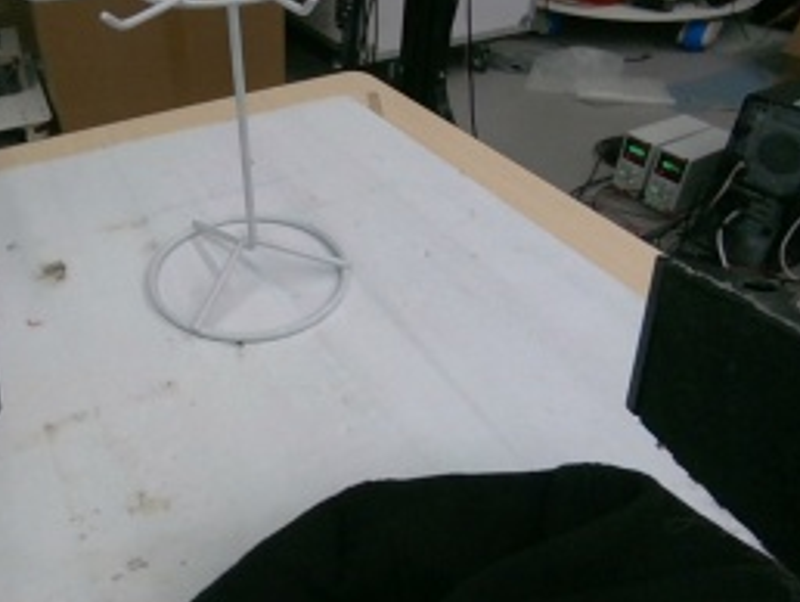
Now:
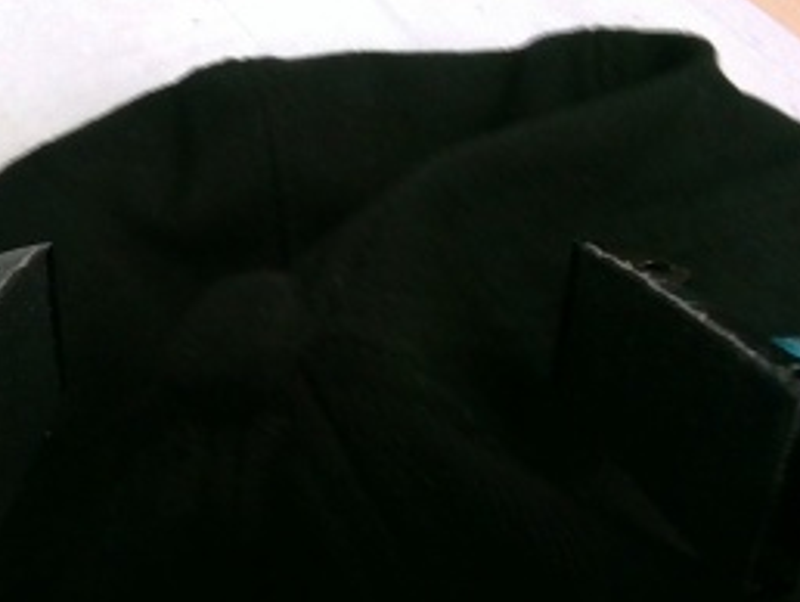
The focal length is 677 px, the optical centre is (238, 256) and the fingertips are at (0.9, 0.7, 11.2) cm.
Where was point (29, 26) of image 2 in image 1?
[245, 437]
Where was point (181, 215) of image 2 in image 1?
[341, 590]
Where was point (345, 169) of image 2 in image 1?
[441, 556]
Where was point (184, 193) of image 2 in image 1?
[343, 568]
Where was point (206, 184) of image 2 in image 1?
[356, 563]
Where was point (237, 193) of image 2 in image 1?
[374, 571]
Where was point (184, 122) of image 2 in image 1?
[342, 526]
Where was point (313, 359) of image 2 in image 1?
out of view
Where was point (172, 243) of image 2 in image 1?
out of view
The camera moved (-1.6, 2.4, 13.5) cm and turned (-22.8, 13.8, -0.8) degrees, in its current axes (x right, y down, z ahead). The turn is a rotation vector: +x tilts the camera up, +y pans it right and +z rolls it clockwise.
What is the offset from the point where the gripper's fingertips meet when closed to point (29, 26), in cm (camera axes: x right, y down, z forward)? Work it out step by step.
Same point in image 1: (245, 437)
Lens distortion: small
Corrected for the turn = (245, 437) rotated by (22.8, -13.8, 0.8) degrees = (78, 162)
Disparity in y = 162 - 26 = 136 px
Pixels from centre = 162 - 256 = -94 px
Depth = (focal length · move down - pixels from centre · move ahead) / disparity = (677 · 2.4 - (-94) · 13.5) / 136 = (1624.8 - (-1269)) / 136 = 2893.8 / 136 = 21.3 cm
Right of the camera = (x - centre x) · depth / focal length = (29 - 238) · 21.3 / 677 = -6.6 cm
Down from the camera = (y - centre y) · depth / focal length = (26 - 256) · 21.3 / 677 = -7.2 cm
Offset = (right, down, depth) - fingertips = (-6.6, -7.2, 21.3) - (0.9, 0.7, 11.2) = (-7.5, -7.9, 10.1) cm
Between the fingers? no
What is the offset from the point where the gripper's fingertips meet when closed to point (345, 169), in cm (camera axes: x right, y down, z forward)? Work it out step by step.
Same point in image 1: (441, 556)
Lens distortion: small
Corrected for the turn = (441, 556) rotated by (22.8, -13.8, 0.8) degrees = (259, 264)
Disparity in y = 264 - 169 = 95 px
Pixels from centre = 264 - 256 = 8 px
Depth = (focal length · move down - pixels from centre · move ahead) / disparity = (677 · 2.4 - 8 · 13.5) / 95 = (1624.8 - 108) / 95 = 1516.8 / 95 = 16.0 cm
Right of the camera = (x - centre x) · depth / focal length = (345 - 238) · 16.0 / 677 = 2.5 cm
Down from the camera = (y - centre y) · depth / focal length = (169 - 256) · 16.0 / 677 = -2.1 cm
Offset = (right, down, depth) - fingertips = (2.5, -2.1, 16.0) - (0.9, 0.7, 11.2) = (1.6, -2.8, 4.8) cm
Between the fingers? no
